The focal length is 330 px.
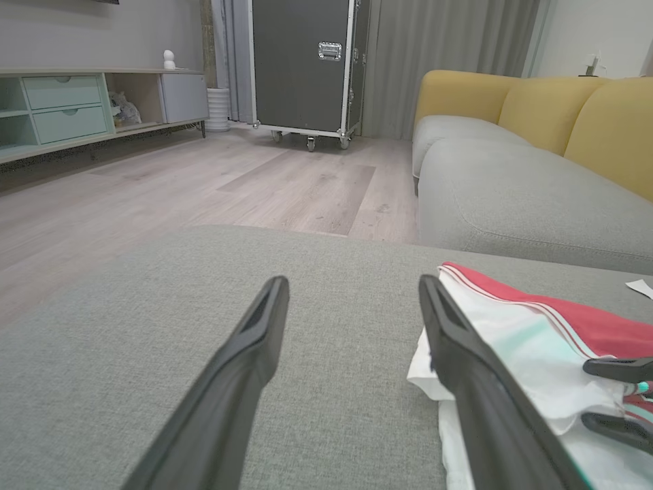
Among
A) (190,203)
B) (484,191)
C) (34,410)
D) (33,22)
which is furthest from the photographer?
(33,22)

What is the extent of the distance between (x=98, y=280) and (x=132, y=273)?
30 millimetres

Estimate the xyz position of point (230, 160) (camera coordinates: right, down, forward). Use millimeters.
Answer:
(-601, -531, 2190)

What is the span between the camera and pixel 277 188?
1.771 meters

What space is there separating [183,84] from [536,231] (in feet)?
8.355

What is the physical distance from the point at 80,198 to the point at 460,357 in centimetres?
181.7

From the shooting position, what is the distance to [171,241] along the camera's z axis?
42.4cm

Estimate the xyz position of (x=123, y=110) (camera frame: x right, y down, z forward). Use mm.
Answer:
(-1284, -852, 2216)

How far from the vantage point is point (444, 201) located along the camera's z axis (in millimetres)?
775

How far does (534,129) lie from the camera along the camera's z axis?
168.8 centimetres

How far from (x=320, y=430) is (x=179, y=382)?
0.096 metres

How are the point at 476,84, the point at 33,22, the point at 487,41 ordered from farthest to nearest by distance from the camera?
1. the point at 487,41
2. the point at 476,84
3. the point at 33,22

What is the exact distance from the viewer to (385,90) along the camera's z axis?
3298 mm

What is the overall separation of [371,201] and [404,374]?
58.86 inches

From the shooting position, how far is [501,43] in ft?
9.615

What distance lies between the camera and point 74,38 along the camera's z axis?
2.011m

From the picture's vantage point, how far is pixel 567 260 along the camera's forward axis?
556 mm

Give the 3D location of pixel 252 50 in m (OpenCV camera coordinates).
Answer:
(-0.511, -1.347, 2.392)

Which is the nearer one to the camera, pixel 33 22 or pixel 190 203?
pixel 190 203

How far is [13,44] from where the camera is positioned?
1.709 meters

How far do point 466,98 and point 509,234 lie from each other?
2.251 metres

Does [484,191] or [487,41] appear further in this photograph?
[487,41]

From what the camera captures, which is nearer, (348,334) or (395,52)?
(348,334)
